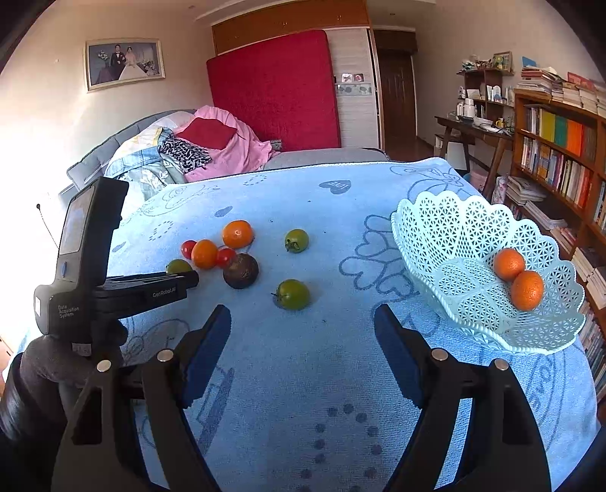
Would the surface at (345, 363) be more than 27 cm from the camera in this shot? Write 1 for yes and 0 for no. 0
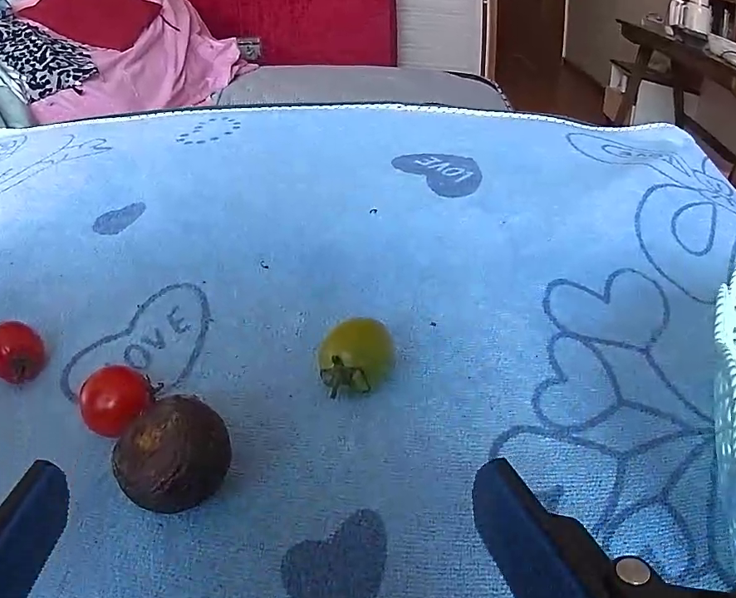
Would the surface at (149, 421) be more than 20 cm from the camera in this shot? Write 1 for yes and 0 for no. 0
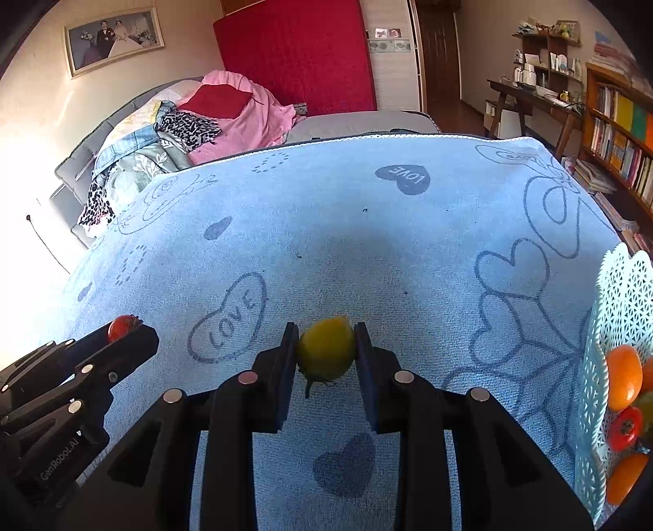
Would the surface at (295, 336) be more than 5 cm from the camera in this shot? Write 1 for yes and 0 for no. 1
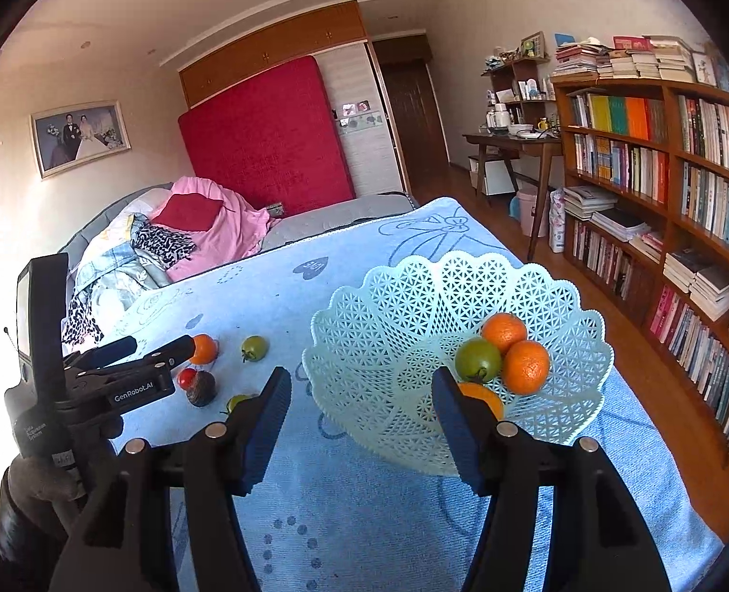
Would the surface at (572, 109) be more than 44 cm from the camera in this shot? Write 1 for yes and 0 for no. 1
